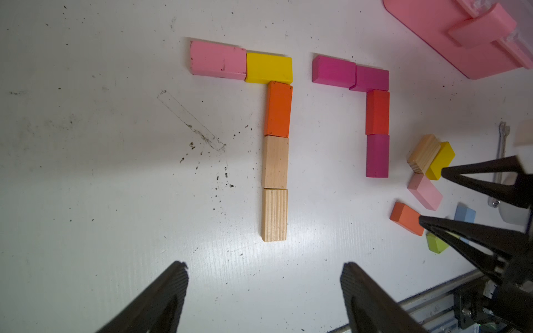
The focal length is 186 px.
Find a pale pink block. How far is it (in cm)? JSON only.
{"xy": [425, 191], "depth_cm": 30.0}
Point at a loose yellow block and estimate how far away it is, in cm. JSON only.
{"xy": [441, 159], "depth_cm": 31.0}
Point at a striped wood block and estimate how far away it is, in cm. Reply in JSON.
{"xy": [274, 214], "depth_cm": 22.6}
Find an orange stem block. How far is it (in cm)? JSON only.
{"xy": [278, 109], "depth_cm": 22.4}
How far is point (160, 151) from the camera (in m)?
0.201
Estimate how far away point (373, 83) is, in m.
0.265
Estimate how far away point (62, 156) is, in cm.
17.6
